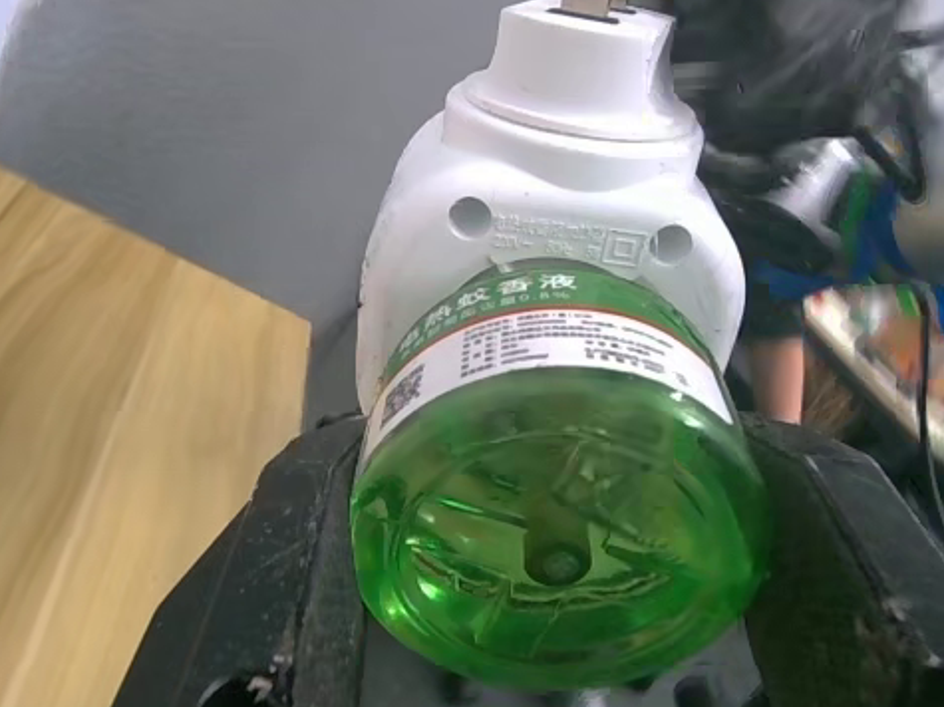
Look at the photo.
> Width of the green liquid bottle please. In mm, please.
38
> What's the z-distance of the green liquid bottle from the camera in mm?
77
